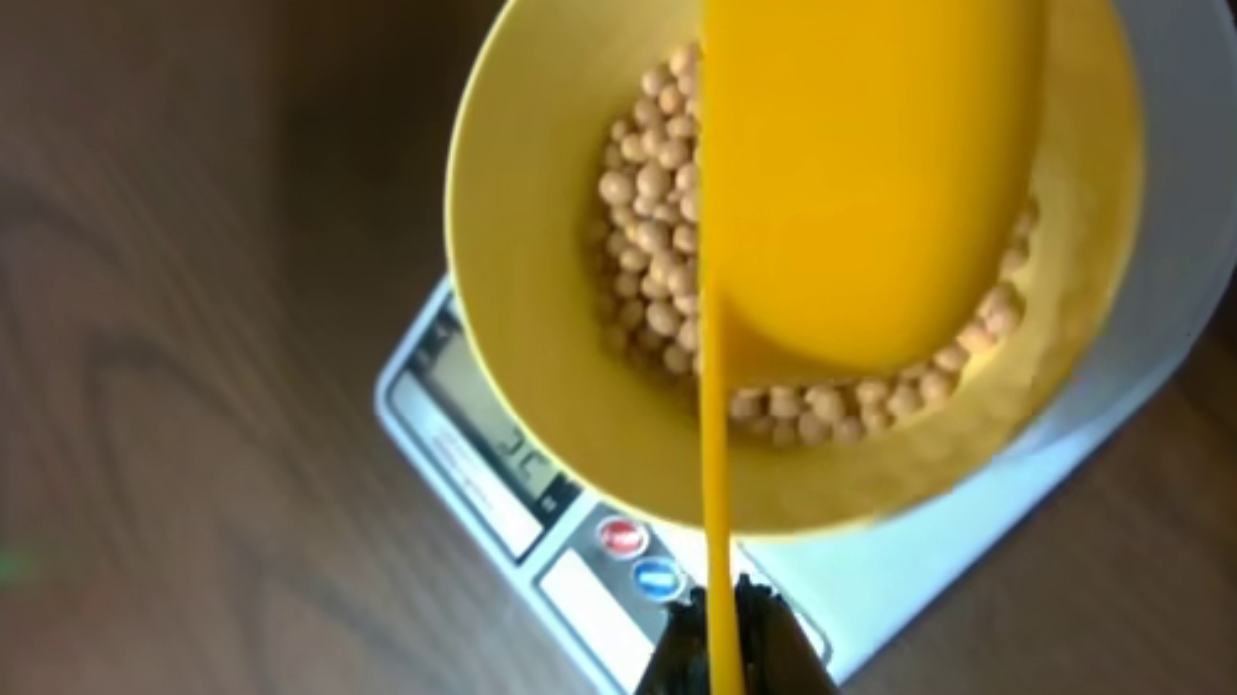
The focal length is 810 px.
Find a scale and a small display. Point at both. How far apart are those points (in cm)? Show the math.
Scale: pixel (602, 567), depth ≈ 21.3 cm
Small display: pixel (453, 374), depth ≈ 23.0 cm
Difference in the image plane ≈ 6.8 cm
Depth difference = 23.0 - 21.3 = 1.7 cm
Distance = √(difference in the image plane² + depth difference²) = √(6.8² + 1.7²) = 7.0 cm
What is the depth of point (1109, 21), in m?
0.110
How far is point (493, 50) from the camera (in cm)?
15.1
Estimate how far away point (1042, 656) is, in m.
0.193
